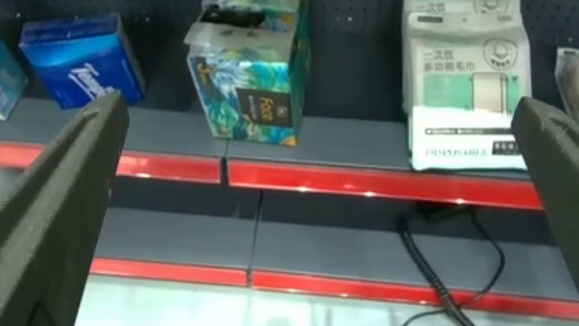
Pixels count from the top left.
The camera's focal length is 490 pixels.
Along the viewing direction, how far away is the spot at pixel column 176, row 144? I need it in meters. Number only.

0.779

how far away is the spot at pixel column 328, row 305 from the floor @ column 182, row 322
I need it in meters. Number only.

0.336

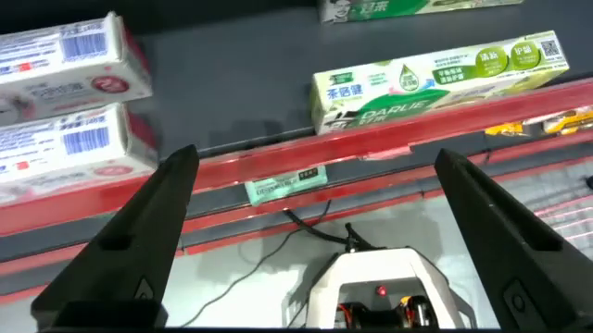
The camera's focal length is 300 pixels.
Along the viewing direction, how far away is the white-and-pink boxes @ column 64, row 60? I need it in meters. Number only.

0.230

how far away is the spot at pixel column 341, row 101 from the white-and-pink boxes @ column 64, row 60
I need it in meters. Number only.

0.217

